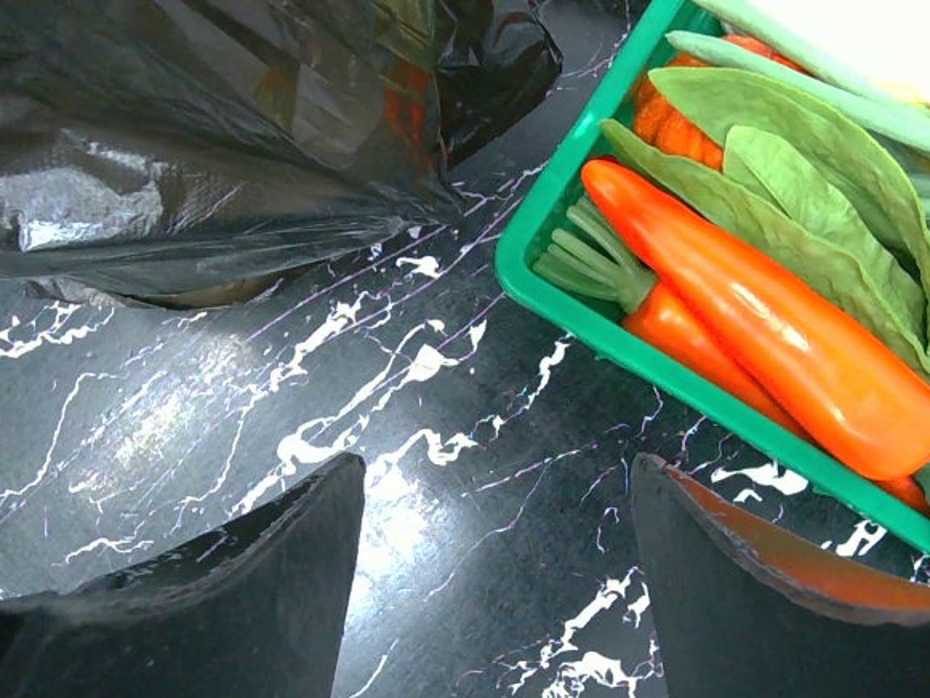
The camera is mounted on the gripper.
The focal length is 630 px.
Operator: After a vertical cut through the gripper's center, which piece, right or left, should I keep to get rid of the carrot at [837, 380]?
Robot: left
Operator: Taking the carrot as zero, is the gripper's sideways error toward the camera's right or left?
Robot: left
